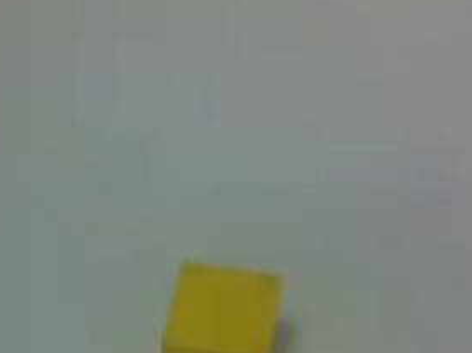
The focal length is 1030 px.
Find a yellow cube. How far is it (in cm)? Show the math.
Pixel: (221, 336)
Opposite edges: (166, 326), (274, 345)
Size in the image = √((274 − 166)² + (345 − 326)²) = 110 px
True size ≈ 4.1 cm
Distance from the camera = focal length × true size ÷ size in the image = 1030 × 4.1 ÷ 110 = 38.4 cm
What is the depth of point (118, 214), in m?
0.48
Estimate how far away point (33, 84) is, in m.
0.54
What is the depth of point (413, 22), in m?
0.55
